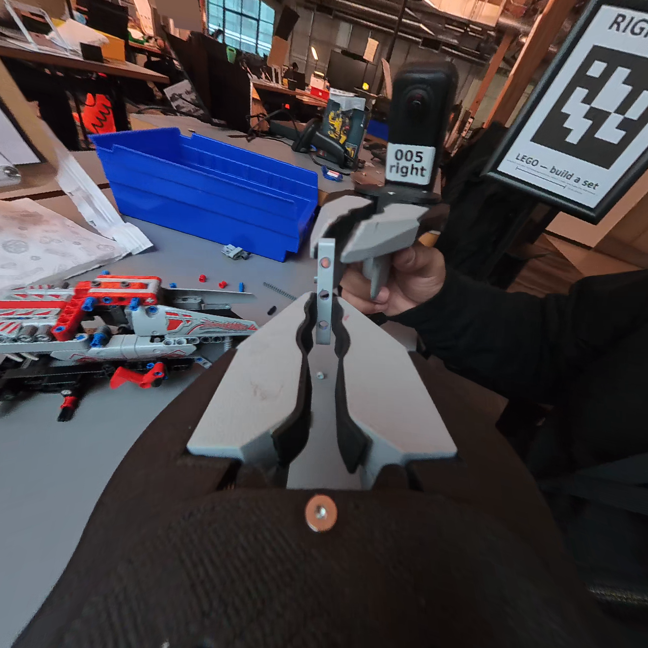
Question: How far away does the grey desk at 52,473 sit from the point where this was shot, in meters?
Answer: 0.171 meters

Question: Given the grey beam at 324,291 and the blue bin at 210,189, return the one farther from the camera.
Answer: the blue bin

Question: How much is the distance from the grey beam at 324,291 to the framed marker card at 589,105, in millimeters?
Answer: 724 millimeters

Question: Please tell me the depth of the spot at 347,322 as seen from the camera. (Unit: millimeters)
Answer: 109 millimeters

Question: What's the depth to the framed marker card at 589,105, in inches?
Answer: 19.8 inches

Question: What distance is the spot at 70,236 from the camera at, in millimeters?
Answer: 326 millimeters

